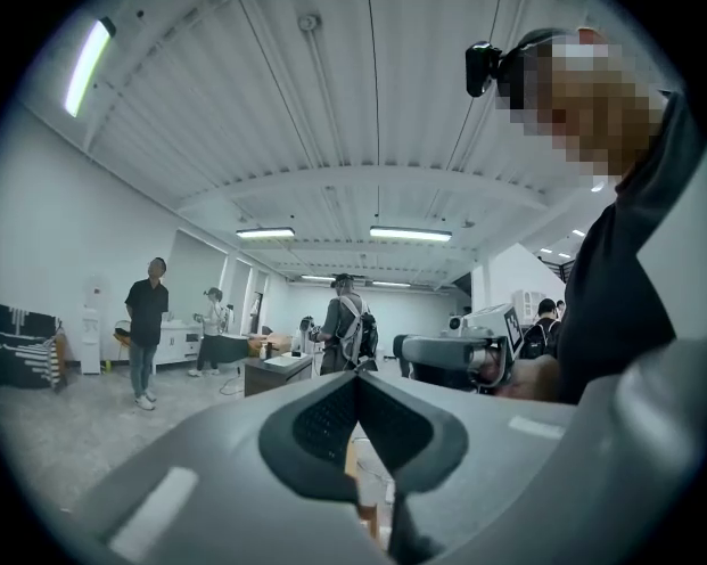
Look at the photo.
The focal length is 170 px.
Input: Which is the closer of the two, the spot at (326, 203) or the spot at (461, 276)?
Output: the spot at (326, 203)
Input: I want to know how far the spot at (451, 271) is from the camera. Answer in meters.
Output: 4.10 m
Input: How far does the spot at (288, 314) lie from the point of view of this shot (meters)?
Output: 5.03 m
Input: Where along the depth axis is the spot at (422, 265), counting from the camera (meters)?
Output: 4.24 m
